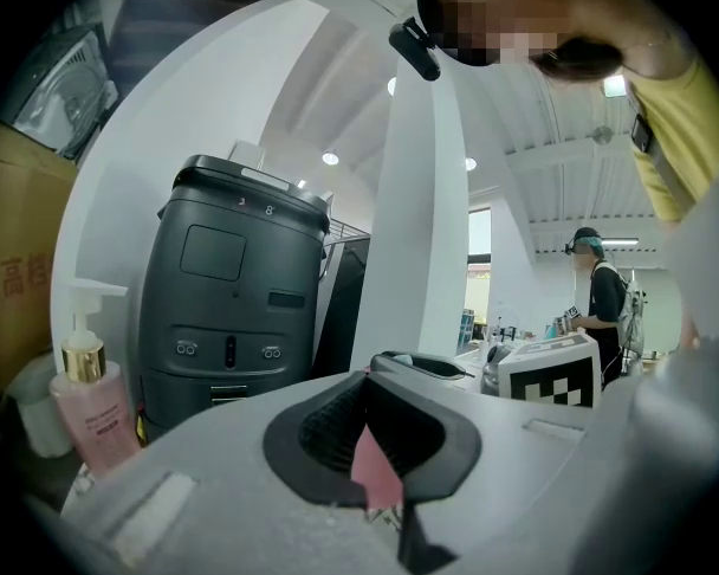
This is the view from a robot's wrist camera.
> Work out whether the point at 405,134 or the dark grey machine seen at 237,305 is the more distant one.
The point at 405,134
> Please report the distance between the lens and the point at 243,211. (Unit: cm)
40.5 centimetres
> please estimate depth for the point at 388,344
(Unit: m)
0.432 metres
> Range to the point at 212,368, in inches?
14.4 inches
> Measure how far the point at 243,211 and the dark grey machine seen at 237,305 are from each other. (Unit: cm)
25.1 centimetres
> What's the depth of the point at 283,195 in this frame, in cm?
43.6 centimetres
